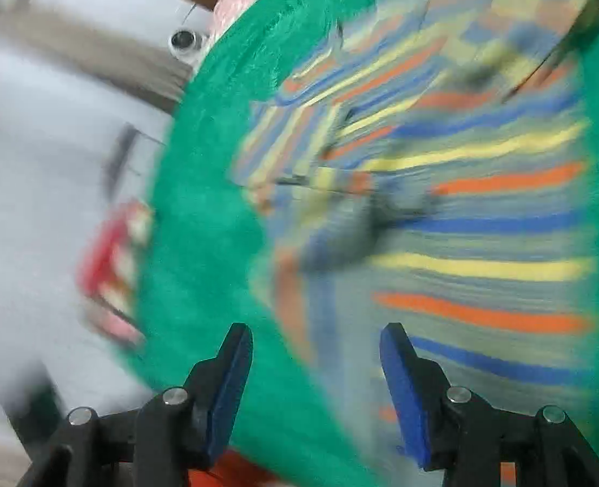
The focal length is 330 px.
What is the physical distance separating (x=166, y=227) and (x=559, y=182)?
671 millimetres

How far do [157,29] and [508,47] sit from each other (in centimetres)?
244.4

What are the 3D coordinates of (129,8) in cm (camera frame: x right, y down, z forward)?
(-117.4, -158.6, 162.2)

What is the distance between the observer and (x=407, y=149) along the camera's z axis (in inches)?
8.88

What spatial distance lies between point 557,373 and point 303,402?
0.628 feet

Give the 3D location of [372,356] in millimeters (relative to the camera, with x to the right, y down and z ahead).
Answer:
(49, 76, 211)

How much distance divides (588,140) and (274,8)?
0.779 meters

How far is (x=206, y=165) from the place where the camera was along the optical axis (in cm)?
59.5

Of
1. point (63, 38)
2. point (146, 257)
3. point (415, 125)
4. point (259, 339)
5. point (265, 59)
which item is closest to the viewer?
point (415, 125)

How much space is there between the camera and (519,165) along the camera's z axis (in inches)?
6.07

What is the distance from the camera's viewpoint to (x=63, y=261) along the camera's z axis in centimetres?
191.2

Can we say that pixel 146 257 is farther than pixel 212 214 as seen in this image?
Yes

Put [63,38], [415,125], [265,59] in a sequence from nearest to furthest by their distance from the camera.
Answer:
[415,125], [265,59], [63,38]

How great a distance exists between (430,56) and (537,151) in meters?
0.138

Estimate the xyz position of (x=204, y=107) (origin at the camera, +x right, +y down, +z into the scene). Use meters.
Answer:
(-0.245, -0.347, 0.779)

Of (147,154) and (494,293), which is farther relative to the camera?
(147,154)

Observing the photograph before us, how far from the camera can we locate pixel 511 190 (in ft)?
0.518

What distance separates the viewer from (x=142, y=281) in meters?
0.722

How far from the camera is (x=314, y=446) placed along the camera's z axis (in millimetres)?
230

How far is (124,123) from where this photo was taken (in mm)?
2111

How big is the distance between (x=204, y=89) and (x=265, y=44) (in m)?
0.358

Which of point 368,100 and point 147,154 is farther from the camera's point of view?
point 147,154

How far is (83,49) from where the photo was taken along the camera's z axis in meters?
1.645
